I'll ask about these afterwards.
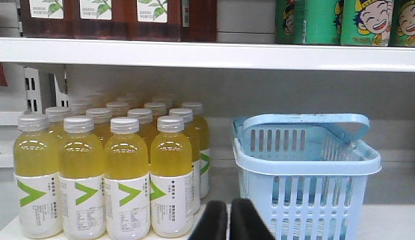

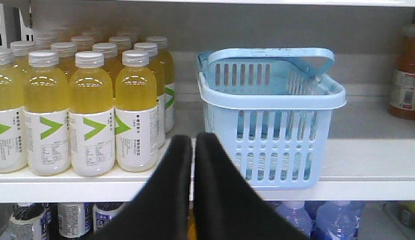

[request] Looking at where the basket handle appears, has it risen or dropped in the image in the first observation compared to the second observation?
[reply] Dropped.
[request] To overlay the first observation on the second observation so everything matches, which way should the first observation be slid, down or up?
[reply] Up.
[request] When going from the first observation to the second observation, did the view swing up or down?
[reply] Down.
